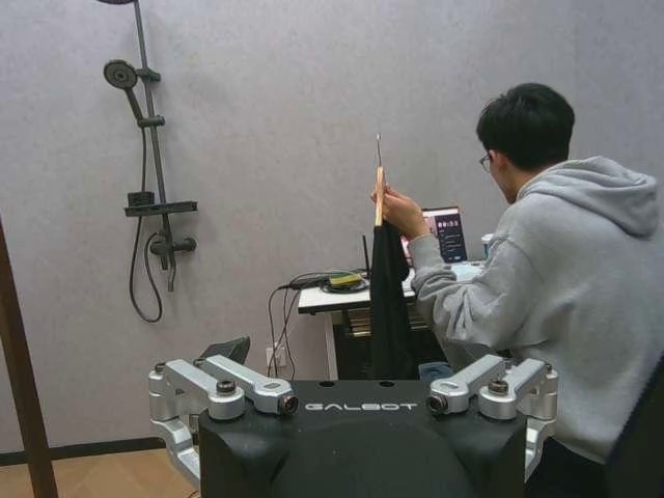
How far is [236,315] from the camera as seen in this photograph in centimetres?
186.0

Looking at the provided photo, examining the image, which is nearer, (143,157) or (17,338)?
(17,338)

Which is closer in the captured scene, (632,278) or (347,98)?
(632,278)

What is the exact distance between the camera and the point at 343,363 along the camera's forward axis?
66.22 inches

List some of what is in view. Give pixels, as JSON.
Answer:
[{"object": "black long-sleeved garment", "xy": [391, 300]}]

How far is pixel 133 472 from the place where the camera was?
1.780 m

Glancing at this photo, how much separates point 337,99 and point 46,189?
134.4 cm

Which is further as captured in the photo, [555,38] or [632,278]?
[555,38]

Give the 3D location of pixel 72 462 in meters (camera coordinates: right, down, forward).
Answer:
(-1.198, 0.985, 1.891)

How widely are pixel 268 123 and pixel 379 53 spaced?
564 millimetres

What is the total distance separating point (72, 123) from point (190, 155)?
1.735ft

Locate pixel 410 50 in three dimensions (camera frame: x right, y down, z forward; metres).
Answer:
(0.354, -0.867, 1.736)

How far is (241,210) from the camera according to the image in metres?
1.807

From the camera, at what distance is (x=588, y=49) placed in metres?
1.655

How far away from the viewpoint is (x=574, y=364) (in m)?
0.757

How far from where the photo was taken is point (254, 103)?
1.755 metres

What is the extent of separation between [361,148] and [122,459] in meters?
1.795

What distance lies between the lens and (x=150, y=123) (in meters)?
1.692
